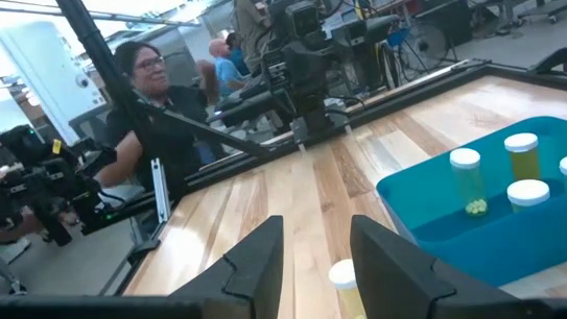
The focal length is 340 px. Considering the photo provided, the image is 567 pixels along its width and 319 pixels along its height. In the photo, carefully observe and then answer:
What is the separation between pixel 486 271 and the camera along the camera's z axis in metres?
0.253

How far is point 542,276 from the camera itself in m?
0.257

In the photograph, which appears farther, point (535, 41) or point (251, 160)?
point (535, 41)

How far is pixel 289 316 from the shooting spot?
0.327 meters

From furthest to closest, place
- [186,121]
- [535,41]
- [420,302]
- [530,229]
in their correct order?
[535,41], [186,121], [530,229], [420,302]

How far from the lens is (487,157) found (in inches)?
13.87

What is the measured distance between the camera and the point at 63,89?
10.976 ft

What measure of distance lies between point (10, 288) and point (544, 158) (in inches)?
142.22

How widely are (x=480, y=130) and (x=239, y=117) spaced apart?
3.150 ft

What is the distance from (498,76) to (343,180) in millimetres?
413

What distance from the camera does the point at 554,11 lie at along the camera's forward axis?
4231mm

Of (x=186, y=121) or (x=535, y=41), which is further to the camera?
(x=535, y=41)

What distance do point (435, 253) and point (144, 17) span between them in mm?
4287

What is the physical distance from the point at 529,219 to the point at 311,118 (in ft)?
1.752

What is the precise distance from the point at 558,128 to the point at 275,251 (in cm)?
36.7

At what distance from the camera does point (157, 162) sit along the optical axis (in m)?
0.767

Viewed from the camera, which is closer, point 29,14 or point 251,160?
point 251,160

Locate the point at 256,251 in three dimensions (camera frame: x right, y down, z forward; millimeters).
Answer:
(-6, 21, 77)

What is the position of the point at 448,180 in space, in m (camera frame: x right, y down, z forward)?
(0.174, 0.023, 0.357)

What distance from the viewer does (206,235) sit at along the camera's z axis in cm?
56.5

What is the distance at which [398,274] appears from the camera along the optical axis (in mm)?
70

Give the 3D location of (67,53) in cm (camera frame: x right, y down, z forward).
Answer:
(-214.7, -105.1, 339.1)

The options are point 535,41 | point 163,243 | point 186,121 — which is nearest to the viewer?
point 163,243
